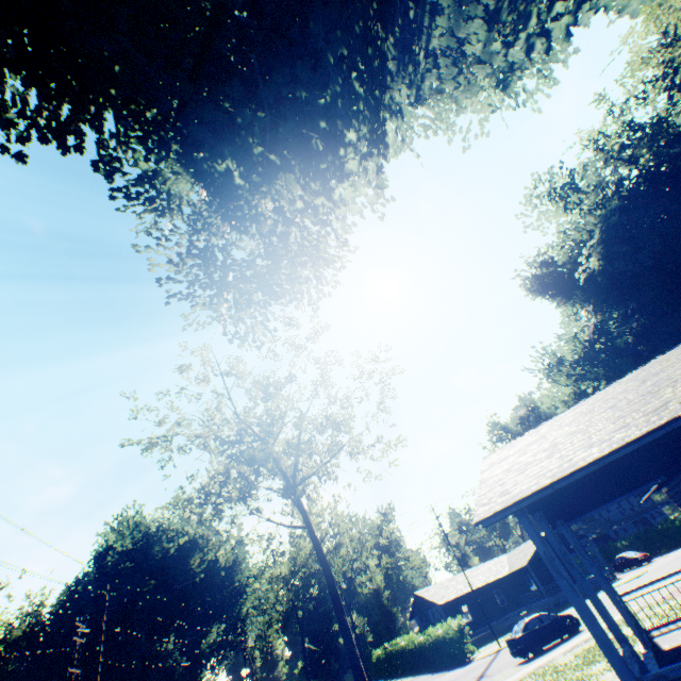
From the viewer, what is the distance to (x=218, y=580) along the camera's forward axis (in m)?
58.0

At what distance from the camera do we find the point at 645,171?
60.9ft

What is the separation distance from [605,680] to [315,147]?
22.0m

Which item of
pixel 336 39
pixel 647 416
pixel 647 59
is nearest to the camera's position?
pixel 647 416

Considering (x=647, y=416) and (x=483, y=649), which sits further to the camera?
(x=483, y=649)

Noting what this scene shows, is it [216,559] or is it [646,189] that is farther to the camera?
[216,559]

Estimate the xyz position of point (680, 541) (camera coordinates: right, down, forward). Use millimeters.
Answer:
(42652, 25164, 42719)

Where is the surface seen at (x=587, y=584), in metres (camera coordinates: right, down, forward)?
(5.13, 5.07, 7.06)

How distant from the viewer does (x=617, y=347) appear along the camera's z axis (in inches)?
784

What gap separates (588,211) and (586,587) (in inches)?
813

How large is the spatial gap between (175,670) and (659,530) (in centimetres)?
6446

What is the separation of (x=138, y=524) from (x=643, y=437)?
60.5 m

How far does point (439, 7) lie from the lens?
22344 mm

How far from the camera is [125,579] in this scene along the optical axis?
4506cm

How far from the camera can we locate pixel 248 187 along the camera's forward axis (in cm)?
1536

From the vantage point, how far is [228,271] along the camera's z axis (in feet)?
58.7

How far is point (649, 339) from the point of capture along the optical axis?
1756 centimetres

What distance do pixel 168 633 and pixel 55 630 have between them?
13.2 metres

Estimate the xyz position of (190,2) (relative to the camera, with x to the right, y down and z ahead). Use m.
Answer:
(-4.93, -11.13, 11.22)

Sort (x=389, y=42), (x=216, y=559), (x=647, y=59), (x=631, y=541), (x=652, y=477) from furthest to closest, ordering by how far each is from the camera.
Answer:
(x=216, y=559) > (x=631, y=541) > (x=647, y=59) > (x=652, y=477) > (x=389, y=42)

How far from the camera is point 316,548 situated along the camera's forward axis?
726 inches

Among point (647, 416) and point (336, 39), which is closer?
point (647, 416)

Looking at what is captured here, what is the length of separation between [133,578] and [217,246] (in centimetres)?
5135
